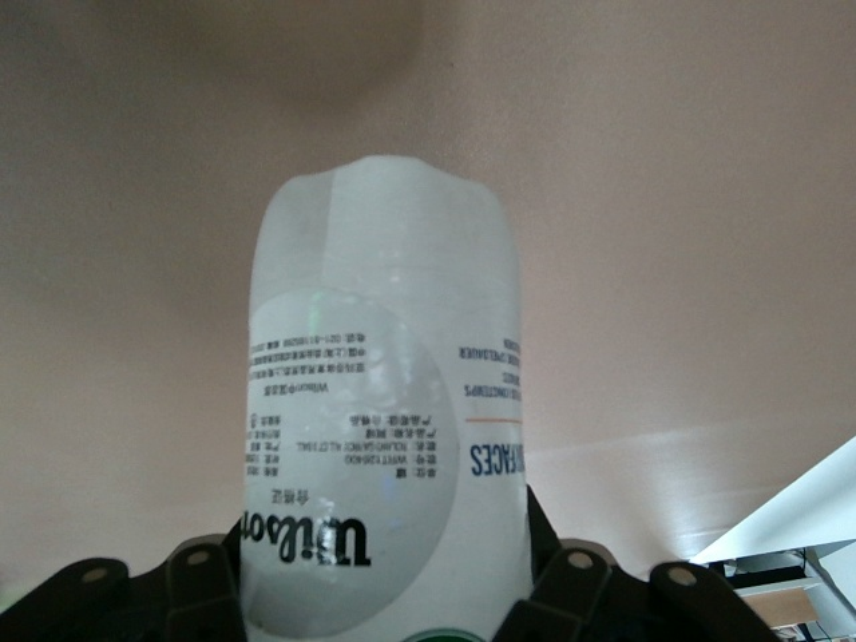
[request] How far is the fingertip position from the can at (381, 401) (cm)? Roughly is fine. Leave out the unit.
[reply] 8
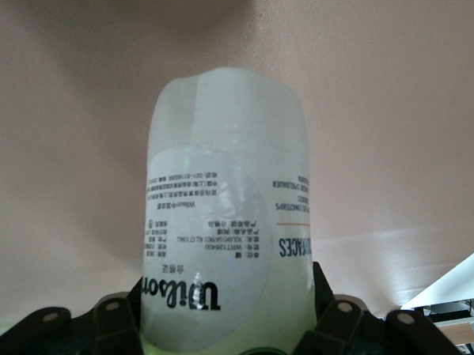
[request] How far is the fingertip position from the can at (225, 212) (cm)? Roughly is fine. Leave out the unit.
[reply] 8
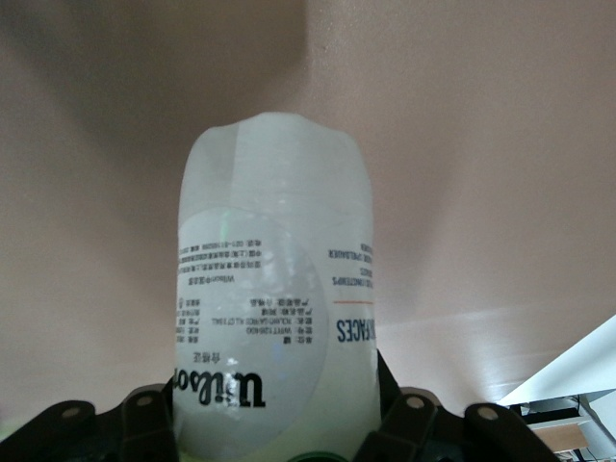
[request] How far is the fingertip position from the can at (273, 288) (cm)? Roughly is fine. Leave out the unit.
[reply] 8
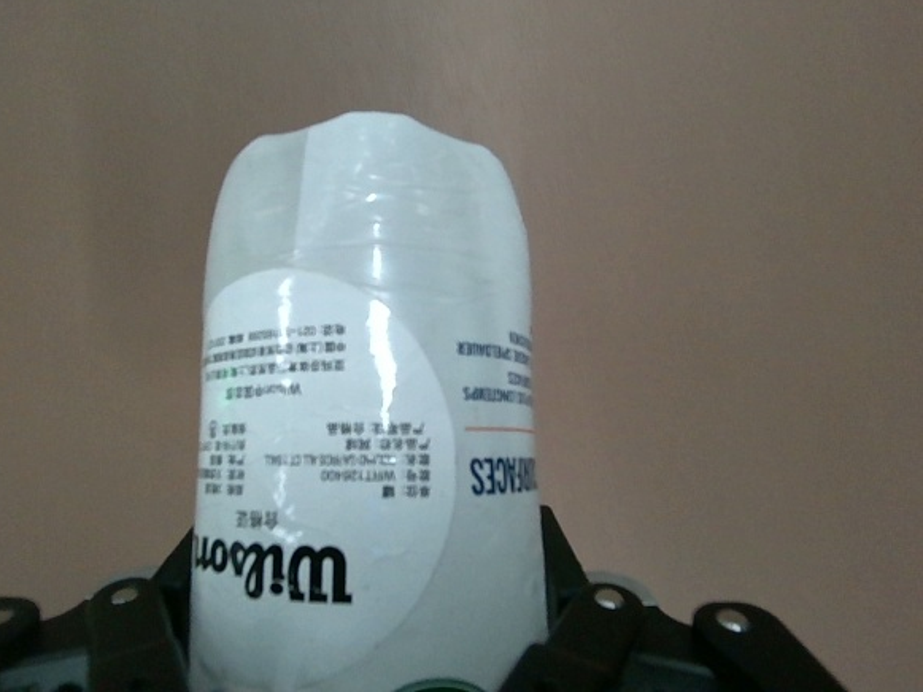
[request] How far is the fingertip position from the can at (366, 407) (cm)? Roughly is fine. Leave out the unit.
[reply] 8
